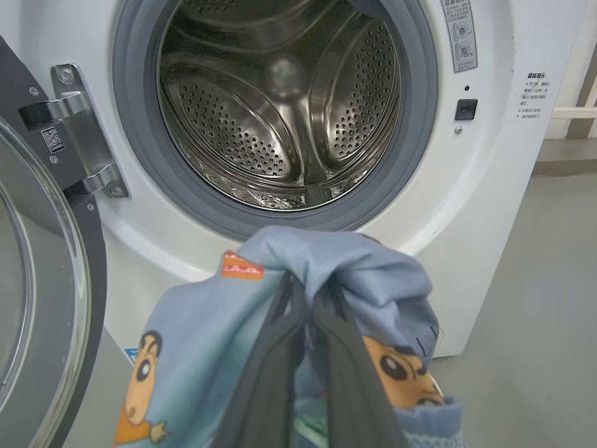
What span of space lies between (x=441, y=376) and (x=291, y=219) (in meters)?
0.402

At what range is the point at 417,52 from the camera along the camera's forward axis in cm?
28.8

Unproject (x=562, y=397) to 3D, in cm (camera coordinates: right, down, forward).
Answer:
(44.5, 29.3, 48.8)

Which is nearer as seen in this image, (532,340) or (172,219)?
(172,219)

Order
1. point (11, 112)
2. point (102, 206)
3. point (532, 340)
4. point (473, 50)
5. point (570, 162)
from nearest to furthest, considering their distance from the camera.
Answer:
point (11, 112) < point (473, 50) < point (102, 206) < point (532, 340) < point (570, 162)

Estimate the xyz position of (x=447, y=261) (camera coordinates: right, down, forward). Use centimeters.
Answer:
(20.5, 5.1, 41.8)

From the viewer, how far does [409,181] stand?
14.59 inches

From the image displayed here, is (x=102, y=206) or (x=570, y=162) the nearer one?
(x=102, y=206)

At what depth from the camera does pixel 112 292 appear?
0.419 meters

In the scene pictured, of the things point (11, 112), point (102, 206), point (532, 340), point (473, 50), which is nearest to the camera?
point (11, 112)

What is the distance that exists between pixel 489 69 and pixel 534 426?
53.0cm

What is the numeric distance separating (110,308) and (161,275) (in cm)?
9.9

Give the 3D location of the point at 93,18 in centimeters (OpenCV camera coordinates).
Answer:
(-17.4, -17.4, 26.3)

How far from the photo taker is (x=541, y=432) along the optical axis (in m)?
0.448

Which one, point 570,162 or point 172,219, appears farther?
point 570,162

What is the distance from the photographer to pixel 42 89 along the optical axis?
25.8 cm

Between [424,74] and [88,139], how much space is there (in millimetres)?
335

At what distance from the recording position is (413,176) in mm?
366

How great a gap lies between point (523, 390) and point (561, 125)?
4.585 ft

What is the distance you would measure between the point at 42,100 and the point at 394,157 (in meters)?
0.338

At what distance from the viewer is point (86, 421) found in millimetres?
532

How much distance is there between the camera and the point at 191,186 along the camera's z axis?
0.370 metres

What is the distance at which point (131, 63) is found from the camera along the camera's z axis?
0.286 m
